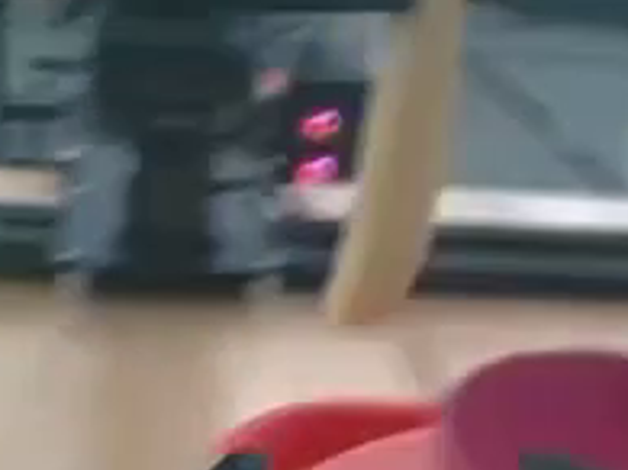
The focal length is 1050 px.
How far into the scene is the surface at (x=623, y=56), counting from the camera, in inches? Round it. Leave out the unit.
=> 194
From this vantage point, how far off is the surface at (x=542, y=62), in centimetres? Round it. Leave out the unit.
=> 491
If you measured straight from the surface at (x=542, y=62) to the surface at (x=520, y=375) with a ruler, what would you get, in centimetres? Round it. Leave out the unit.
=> 471
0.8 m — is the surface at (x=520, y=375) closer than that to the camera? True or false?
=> true
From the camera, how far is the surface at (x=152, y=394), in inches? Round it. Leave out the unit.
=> 20
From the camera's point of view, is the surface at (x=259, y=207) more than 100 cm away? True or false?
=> false
